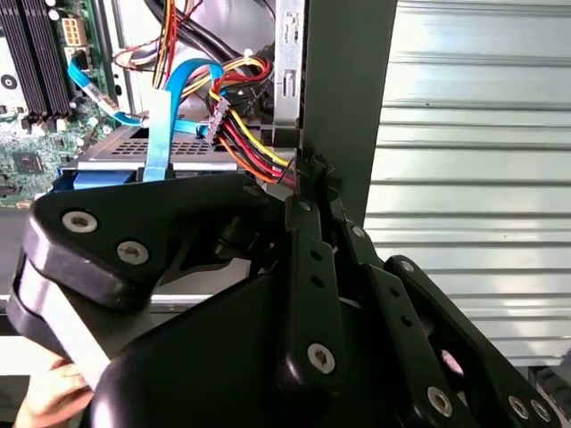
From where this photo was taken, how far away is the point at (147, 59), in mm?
276 millimetres.
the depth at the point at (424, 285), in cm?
11.4 centimetres.
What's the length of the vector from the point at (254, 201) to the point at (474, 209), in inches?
13.8 inches.
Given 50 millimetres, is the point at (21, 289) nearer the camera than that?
No.
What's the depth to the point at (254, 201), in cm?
11.1 centimetres.
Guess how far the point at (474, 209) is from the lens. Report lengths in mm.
386 millimetres.
